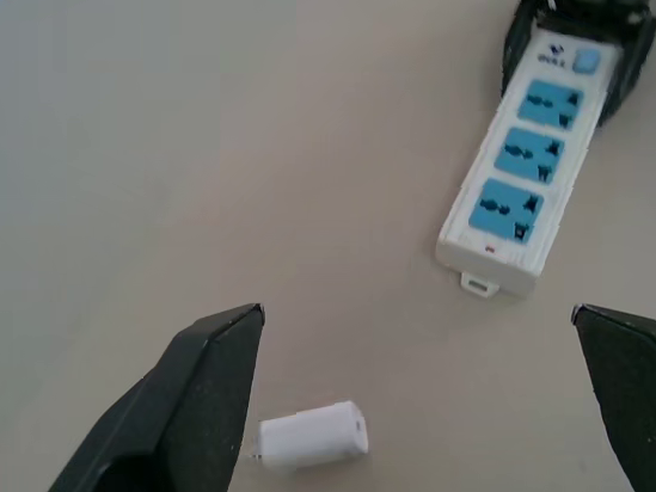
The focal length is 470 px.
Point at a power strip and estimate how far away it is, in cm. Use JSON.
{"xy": [498, 232], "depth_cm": 24.1}
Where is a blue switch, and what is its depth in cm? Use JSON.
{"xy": [586, 61], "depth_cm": 27.8}
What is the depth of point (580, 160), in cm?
25.3
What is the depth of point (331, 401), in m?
0.247
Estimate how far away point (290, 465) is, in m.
0.223
